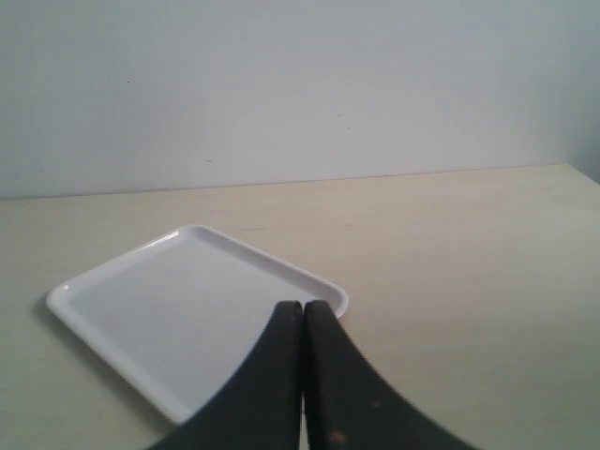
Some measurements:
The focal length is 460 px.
Operator: Estimate how far the tray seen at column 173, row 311 sits to the left or right of the gripper tips. Roughly is fine.
Robot: 0.12 metres to the left.
Operator: How much approach distance remains between the fingertips and the tray? Roughly is fine.
Robot: 0.29 metres.
